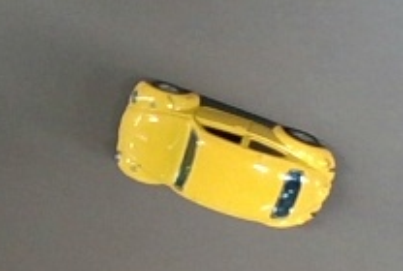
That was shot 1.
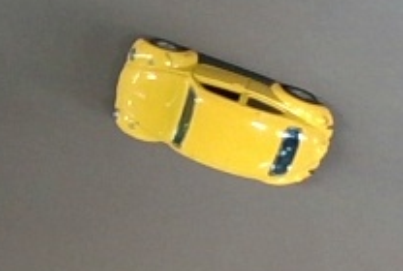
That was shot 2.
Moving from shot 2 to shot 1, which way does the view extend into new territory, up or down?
up
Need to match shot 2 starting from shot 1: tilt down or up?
down
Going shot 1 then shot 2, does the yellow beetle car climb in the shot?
yes
